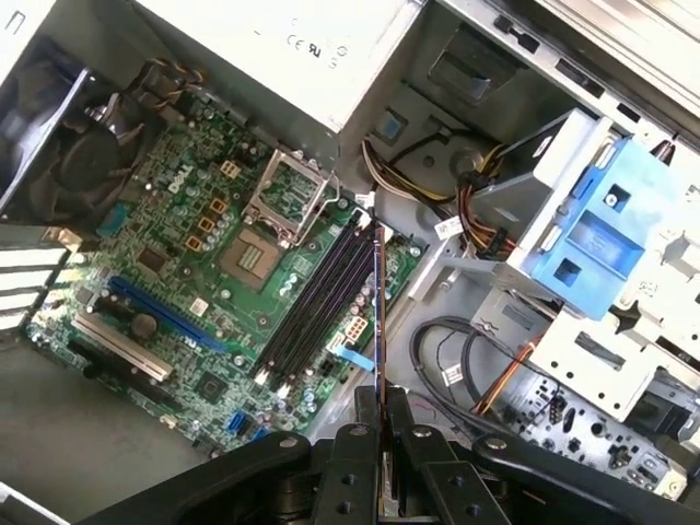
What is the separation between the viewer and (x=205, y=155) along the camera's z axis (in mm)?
353

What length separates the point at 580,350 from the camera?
0.22 meters

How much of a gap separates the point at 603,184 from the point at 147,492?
22.0cm

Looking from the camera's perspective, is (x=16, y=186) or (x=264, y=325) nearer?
(x=16, y=186)

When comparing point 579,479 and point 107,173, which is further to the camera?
point 107,173

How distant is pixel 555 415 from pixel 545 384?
39 mm

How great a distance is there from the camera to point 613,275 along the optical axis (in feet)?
0.69

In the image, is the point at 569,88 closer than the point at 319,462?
No

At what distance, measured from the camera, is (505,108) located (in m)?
0.28

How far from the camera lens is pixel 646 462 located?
0.793 ft

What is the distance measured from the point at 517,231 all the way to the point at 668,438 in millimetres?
157

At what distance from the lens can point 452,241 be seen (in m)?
0.37

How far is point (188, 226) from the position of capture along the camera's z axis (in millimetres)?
355

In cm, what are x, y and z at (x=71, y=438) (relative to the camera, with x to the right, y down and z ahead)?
(-19.3, 11.8, 29.6)

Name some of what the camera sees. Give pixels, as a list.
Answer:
- ram (380, 317)

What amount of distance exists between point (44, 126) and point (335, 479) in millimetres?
224

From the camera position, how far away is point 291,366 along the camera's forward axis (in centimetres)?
35.6

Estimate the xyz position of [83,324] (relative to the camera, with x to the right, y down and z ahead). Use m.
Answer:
(-0.214, 0.046, 0.344)
